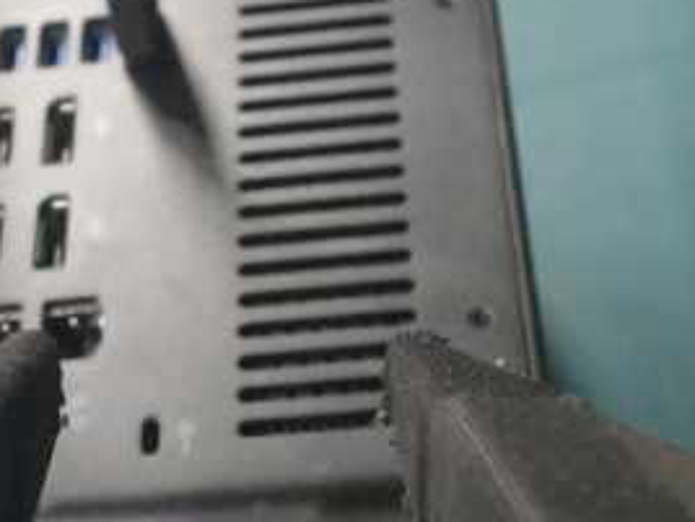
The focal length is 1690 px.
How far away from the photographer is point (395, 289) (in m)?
0.28

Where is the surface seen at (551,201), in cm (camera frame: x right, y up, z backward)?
(6.2, 1.8, -52.5)

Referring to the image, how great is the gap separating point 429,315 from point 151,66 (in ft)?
0.25

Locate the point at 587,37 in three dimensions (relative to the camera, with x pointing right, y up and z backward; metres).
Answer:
(0.079, 0.073, -0.566)

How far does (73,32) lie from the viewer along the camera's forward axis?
317 millimetres

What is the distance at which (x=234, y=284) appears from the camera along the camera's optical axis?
27.6 cm

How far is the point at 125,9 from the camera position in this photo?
0.30 meters

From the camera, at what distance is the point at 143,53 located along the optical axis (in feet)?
1.01

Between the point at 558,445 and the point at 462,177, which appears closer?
the point at 558,445

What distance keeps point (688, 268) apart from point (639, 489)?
0.41m

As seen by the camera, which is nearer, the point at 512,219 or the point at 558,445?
the point at 558,445

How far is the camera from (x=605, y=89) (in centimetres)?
55.0

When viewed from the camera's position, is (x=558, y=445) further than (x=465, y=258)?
No

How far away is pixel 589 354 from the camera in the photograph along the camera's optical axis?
0.49 metres

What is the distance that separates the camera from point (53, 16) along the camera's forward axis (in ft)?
1.05

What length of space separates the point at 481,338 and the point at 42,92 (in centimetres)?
9.8

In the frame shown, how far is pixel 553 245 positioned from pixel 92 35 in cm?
22.7

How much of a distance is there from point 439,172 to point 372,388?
44mm

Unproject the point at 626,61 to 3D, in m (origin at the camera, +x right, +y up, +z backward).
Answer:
(0.090, 0.064, -0.557)

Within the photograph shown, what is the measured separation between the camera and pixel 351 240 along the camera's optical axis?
0.915 ft
